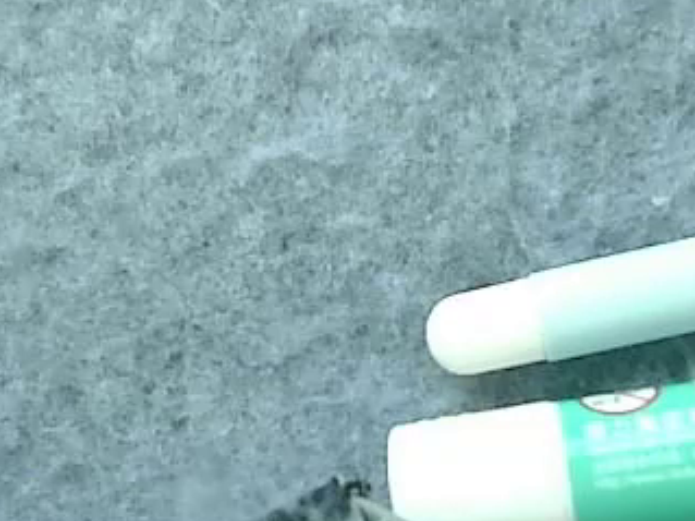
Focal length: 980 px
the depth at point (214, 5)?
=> From the viewpoint of this photo, point (214, 5) is 0.158 metres away.
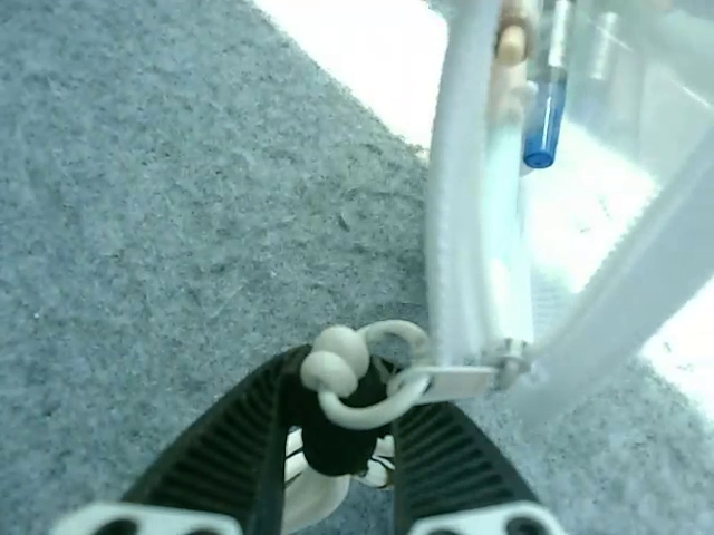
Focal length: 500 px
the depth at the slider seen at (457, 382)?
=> From the viewpoint of this photo, the slider seen at (457, 382) is 0.112 metres away.
